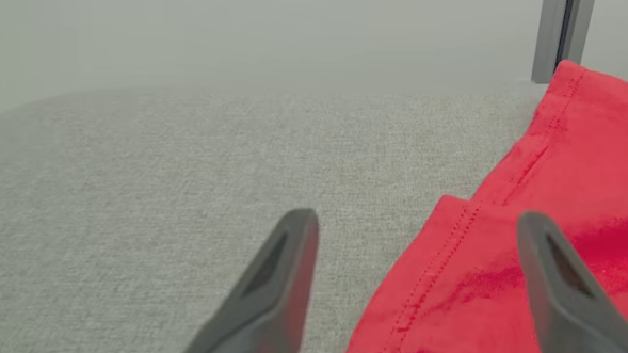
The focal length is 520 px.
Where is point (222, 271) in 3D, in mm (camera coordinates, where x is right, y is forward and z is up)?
(-39, 245, -42)

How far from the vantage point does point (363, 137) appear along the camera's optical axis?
0.336 meters

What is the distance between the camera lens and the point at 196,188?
306 mm

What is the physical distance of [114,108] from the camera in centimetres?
43.3

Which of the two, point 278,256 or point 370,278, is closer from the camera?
point 278,256

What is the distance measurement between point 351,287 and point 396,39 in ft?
1.683

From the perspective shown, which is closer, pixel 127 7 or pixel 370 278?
pixel 370 278

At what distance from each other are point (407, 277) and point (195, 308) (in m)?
0.089

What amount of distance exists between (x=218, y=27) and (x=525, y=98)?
0.470 meters

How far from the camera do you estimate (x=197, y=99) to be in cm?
43.3

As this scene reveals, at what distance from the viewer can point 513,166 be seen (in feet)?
0.902

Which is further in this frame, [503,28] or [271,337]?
[503,28]

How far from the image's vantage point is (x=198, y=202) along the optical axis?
0.294 metres

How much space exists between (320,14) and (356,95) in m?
0.318

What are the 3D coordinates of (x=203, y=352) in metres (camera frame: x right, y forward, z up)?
(-0.014, 0.074, -0.023)

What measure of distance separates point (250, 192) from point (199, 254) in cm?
5.0

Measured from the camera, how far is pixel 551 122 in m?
0.300

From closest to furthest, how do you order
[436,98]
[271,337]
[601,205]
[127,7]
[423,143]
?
1. [271,337]
2. [601,205]
3. [423,143]
4. [436,98]
5. [127,7]

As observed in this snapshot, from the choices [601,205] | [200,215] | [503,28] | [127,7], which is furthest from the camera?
[127,7]

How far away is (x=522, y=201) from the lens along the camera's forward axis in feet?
0.815

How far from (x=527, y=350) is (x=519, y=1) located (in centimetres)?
55.3

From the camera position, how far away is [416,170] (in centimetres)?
29.2

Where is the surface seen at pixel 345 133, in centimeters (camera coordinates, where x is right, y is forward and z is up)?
(2.1, 34.2, 2.7)
